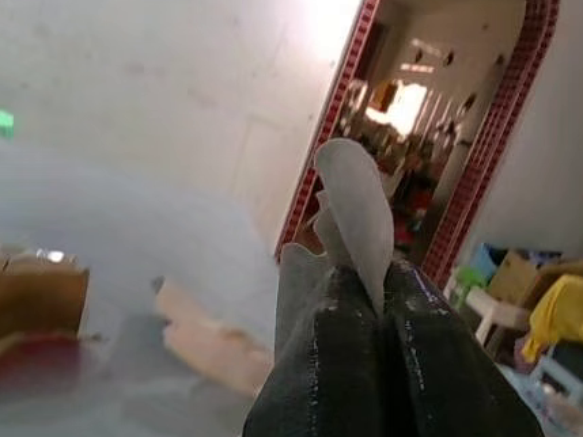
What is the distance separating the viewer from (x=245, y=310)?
0.514 meters

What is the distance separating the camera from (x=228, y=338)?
0.406 m

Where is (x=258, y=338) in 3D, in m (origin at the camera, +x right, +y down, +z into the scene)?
(-0.027, 0.101, 0.462)

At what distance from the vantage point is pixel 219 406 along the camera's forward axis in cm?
34.4

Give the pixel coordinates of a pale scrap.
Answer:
(355, 206)

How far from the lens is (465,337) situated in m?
0.068

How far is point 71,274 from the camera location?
36.3 cm

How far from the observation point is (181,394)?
344 millimetres

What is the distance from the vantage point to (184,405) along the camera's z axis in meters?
0.334

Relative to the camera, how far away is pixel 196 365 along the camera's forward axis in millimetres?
379
